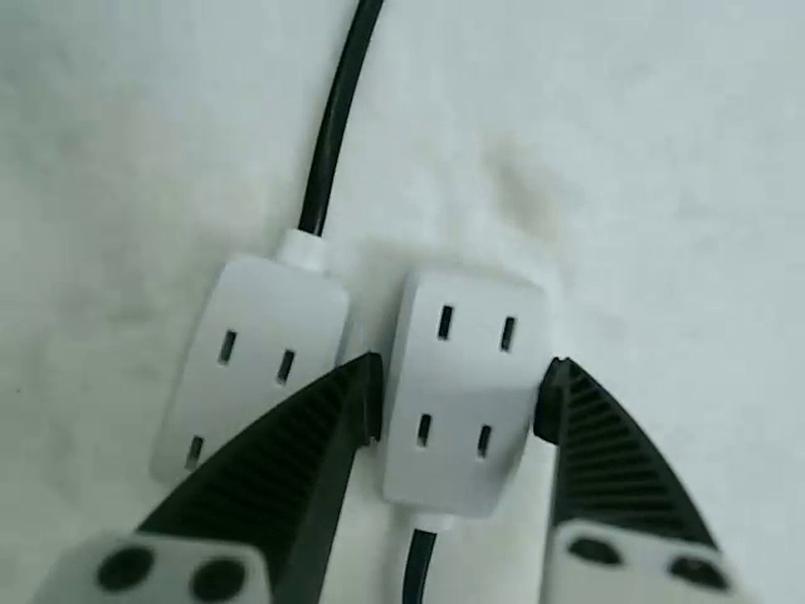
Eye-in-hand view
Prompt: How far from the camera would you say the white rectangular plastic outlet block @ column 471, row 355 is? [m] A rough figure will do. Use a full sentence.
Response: The white rectangular plastic outlet block @ column 471, row 355 is at a depth of 0.11 m.

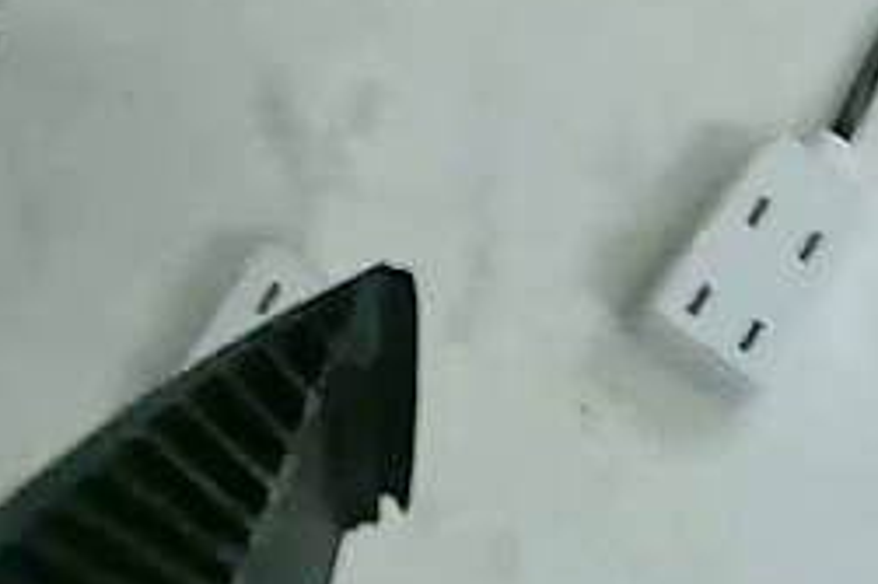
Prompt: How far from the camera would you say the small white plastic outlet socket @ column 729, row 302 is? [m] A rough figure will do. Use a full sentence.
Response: The small white plastic outlet socket @ column 729, row 302 is at a depth of 0.31 m.

